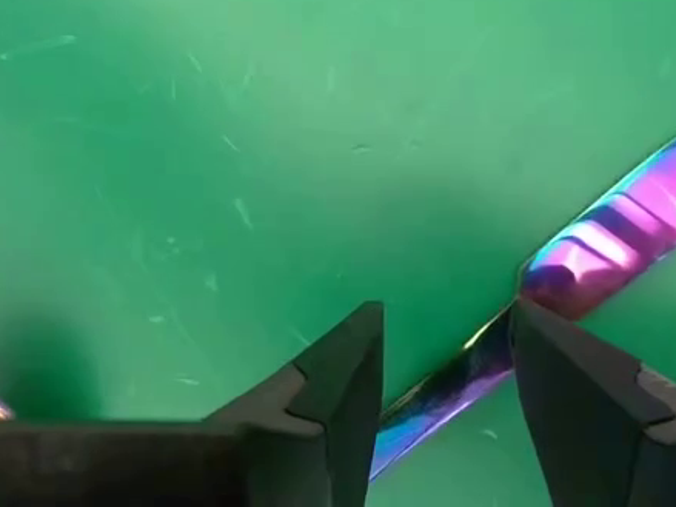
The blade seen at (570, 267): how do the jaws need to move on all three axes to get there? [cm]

right: 2.9 cm, up: 0.6 cm, forward: 1.3 cm

